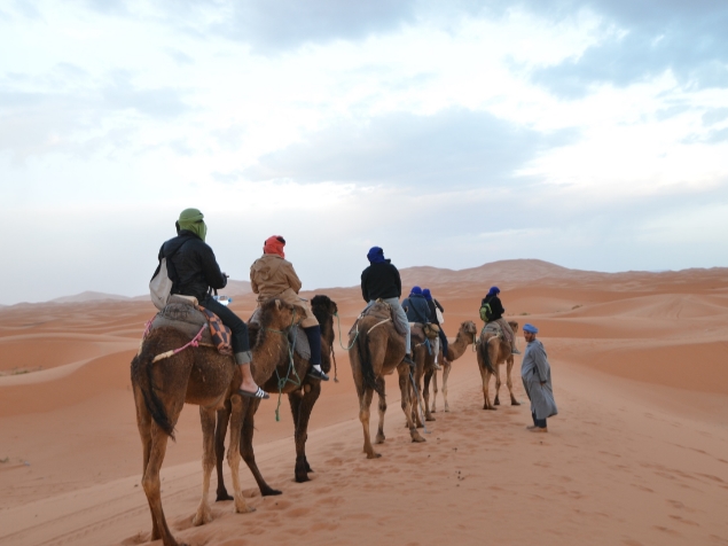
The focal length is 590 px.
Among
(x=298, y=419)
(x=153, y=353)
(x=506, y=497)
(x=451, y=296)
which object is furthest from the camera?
(x=451, y=296)

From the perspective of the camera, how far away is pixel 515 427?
11348 millimetres

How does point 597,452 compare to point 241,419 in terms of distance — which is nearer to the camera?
point 241,419

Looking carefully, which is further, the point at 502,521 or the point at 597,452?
the point at 597,452

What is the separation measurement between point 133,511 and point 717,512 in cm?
762

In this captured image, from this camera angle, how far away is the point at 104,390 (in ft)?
63.4

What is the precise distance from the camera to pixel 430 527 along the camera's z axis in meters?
5.73

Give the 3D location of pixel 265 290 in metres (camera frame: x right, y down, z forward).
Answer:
(-1.35, 0.25, 8.03)

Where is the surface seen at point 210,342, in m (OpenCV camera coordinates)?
(-1.61, 0.73, 6.16)

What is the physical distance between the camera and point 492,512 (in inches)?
241

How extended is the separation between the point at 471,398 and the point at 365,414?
708 centimetres

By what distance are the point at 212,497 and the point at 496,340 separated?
7.85 meters

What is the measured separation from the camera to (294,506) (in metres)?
6.78

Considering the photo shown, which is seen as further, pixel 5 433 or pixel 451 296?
pixel 451 296

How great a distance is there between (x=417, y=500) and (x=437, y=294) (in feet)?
214

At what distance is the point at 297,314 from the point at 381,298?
2588 mm

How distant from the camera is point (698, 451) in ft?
35.5

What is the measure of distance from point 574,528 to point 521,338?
2127 centimetres

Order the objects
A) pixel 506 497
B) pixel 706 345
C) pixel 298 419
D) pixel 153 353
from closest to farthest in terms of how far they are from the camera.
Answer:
1. pixel 153 353
2. pixel 506 497
3. pixel 298 419
4. pixel 706 345

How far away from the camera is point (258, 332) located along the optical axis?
735cm

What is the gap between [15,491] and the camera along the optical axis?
37.8 feet

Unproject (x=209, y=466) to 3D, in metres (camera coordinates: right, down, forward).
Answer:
(-1.74, 2.17, 6.60)

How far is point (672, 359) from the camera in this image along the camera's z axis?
68.1 feet
